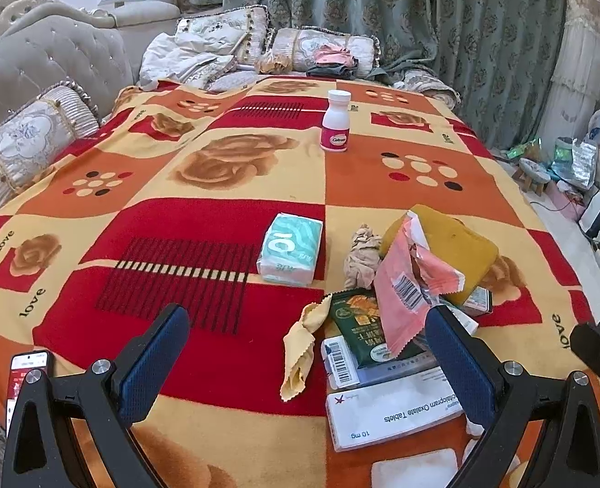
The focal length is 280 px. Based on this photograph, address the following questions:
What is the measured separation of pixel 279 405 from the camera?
187 millimetres

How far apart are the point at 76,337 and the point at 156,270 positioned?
4.62 inches

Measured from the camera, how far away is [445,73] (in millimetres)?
1552

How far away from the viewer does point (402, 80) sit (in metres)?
1.34

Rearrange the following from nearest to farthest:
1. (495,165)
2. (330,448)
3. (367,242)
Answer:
(330,448) → (367,242) → (495,165)

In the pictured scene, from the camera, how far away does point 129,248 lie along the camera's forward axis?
0.952 feet

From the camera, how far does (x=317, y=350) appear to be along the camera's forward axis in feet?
0.73

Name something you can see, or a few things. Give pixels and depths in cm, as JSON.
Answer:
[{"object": "dark green snack packet", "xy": [360, 326], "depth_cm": 20.9}, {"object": "white tablet box", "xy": [399, 408], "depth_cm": 16.7}, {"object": "crumpled brown paper ball", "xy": [362, 255], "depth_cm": 26.1}]

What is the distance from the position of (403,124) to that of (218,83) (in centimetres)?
107.6

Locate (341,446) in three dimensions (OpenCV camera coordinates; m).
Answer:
(0.026, 0.133, 0.149)

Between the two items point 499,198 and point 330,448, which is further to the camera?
point 499,198

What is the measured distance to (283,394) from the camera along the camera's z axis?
189mm

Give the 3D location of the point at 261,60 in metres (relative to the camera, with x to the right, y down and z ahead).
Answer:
(-0.216, -0.975, 1.275)

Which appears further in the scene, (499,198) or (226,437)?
(499,198)

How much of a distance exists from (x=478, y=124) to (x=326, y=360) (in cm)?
235.1

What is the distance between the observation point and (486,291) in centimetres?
23.6

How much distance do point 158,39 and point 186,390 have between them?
1.86 meters

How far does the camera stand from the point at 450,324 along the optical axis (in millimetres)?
90
